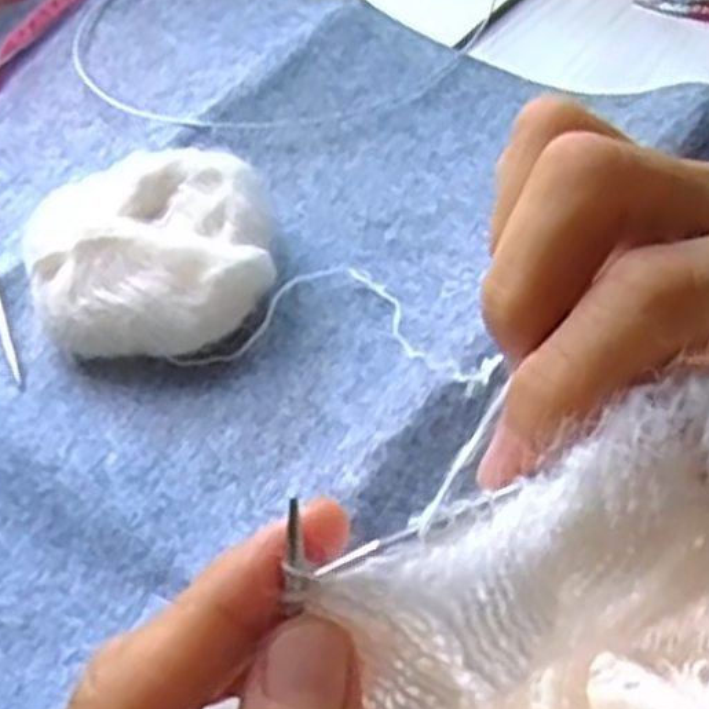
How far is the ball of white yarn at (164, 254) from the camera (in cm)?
44.5
